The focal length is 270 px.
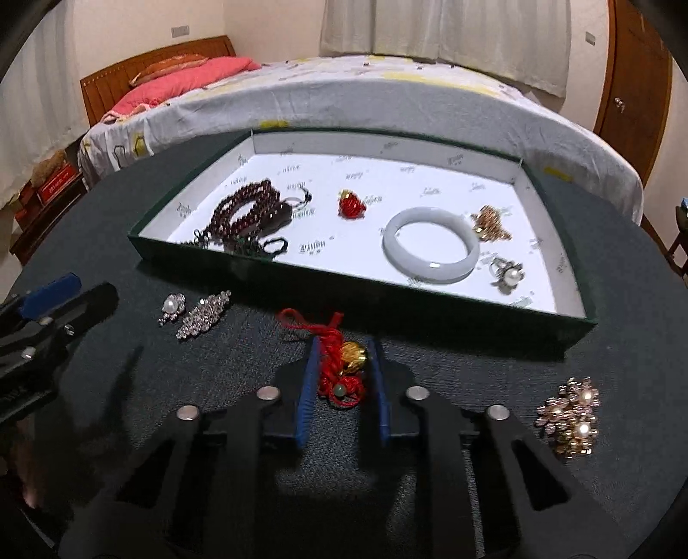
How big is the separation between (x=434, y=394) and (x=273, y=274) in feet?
0.311

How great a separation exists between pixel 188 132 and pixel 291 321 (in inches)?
26.54

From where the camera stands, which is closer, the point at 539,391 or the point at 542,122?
the point at 539,391

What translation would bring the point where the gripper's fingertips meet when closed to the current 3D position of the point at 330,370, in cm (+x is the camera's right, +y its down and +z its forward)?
(-0.7, 0.8, -0.9)

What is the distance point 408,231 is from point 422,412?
146 millimetres

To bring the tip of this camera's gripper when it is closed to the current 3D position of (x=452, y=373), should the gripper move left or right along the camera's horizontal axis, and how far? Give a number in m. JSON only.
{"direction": "right", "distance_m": 0.055}

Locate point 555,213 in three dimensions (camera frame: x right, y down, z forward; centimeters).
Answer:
(17.0, -5.1, 15.8)

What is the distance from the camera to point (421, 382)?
12.1 cm

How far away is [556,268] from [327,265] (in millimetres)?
168

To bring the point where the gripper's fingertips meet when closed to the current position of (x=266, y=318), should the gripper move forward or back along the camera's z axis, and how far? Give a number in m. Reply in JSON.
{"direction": "forward", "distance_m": 0.019}

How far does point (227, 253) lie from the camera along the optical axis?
0.429 ft

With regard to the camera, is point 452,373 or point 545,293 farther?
point 545,293

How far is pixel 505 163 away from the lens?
230 mm

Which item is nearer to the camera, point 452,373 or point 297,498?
point 297,498

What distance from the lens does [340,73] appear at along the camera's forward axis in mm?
507

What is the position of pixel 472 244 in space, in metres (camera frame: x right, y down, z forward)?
(0.090, -0.023, 0.170)

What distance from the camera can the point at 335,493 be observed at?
0.285ft

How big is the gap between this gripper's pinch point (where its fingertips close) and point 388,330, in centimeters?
2.7

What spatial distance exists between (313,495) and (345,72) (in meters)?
0.797

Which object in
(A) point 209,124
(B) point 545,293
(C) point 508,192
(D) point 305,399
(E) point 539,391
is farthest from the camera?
(A) point 209,124

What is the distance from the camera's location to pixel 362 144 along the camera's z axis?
0.269m

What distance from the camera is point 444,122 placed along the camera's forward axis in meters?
0.379

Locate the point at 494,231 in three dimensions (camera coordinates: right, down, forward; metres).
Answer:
(0.118, -0.035, 0.182)

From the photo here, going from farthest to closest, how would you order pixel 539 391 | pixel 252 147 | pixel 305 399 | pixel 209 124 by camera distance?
pixel 209 124, pixel 252 147, pixel 539 391, pixel 305 399

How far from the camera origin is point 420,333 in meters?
0.138

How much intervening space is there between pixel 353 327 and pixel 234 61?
168.3 cm

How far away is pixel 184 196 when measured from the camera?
8.39 inches
